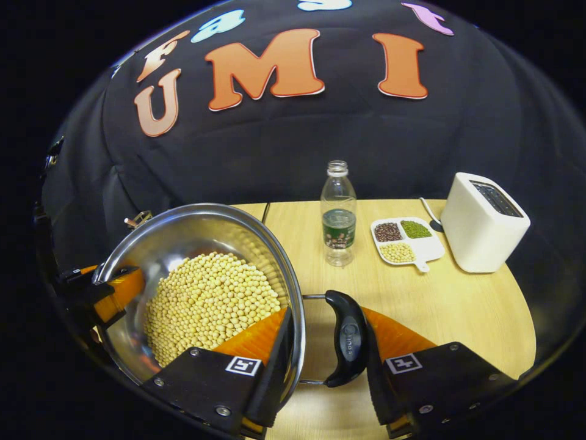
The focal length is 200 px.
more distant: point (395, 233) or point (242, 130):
Point (242, 130)
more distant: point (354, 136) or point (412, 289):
Point (354, 136)
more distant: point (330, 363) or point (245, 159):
Point (245, 159)
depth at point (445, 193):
61.4 centimetres
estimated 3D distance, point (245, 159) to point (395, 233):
52.2 centimetres
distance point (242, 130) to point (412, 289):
66.9 centimetres
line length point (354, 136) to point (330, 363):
64.0 centimetres
